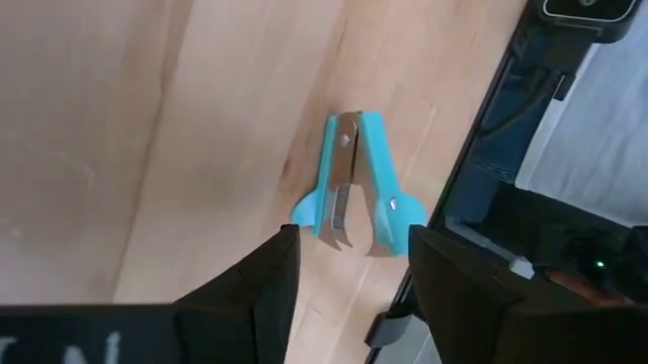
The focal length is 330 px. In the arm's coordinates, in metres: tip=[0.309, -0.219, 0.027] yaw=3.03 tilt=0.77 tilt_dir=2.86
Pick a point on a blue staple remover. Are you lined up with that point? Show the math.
Blue staple remover: pixel (380, 165)
Where the gripper would land if lowered straight down: (296, 207)
Error right in the picture ≈ 0.015 m
Error up in the picture ≈ 0.023 m
Picture right, in the arm's axes = (cos(yaw), sin(yaw)) = (cos(3.03), sin(3.03)) = (-0.994, 0.111)
Picture up, in the arm's axes = (-sin(yaw), cos(yaw)) = (-0.111, -0.994)
Move = error right × picture right + error up × picture up = 0.015 × (-0.994, 0.111) + 0.023 × (-0.111, -0.994) = (-0.017, -0.021) m
Target = tip + move = (0.309, -0.219) + (-0.017, -0.021) = (0.292, -0.240) m
Length of the move = √((-0.017)² + (-0.021)²) = 0.027 m
Lined up (within 0.02 m)? 0.027 ≥ 0.02, so no
